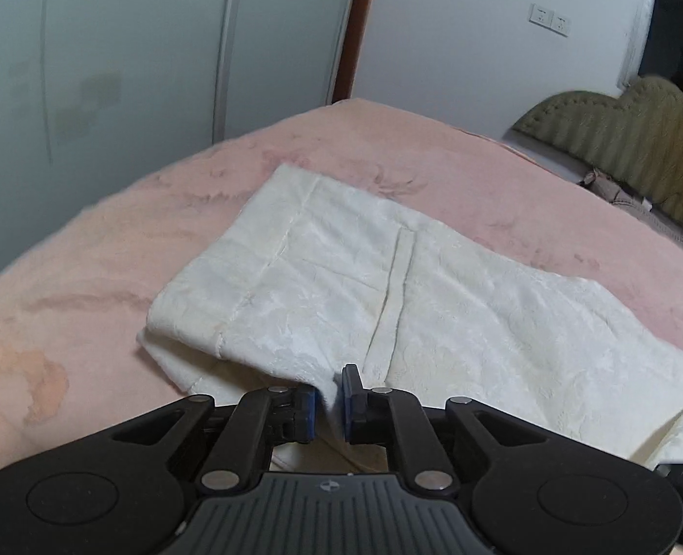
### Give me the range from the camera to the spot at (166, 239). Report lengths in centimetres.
24.9 centimetres

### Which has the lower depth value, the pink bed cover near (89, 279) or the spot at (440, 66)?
the pink bed cover near (89, 279)

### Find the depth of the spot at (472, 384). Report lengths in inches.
6.9 inches

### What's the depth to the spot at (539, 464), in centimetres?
6.0 centimetres

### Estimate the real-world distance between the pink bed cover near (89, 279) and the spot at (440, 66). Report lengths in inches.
63.7 inches

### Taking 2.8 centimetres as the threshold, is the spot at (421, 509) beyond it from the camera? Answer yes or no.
yes

